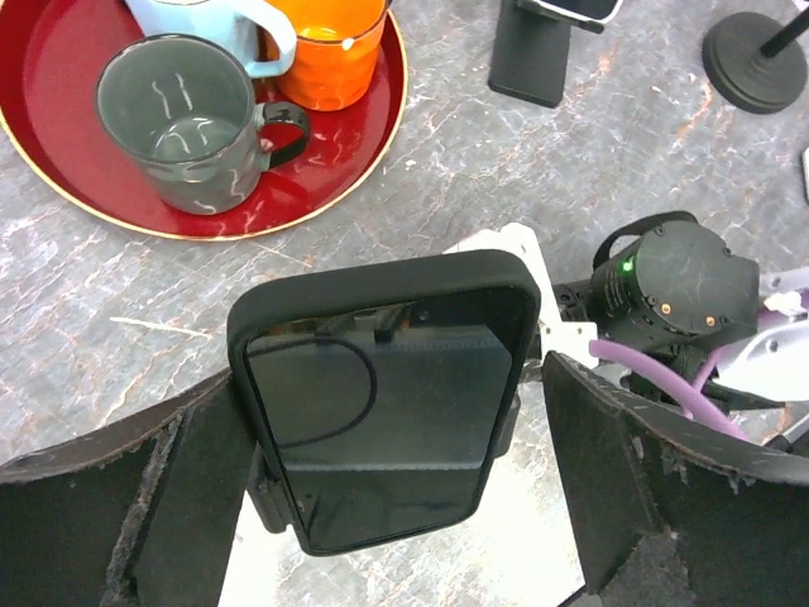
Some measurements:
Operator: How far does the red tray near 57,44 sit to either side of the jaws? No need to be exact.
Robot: 11 inches to the left
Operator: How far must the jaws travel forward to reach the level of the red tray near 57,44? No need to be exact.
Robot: 13 inches
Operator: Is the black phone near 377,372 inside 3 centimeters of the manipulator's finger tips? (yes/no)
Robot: Yes
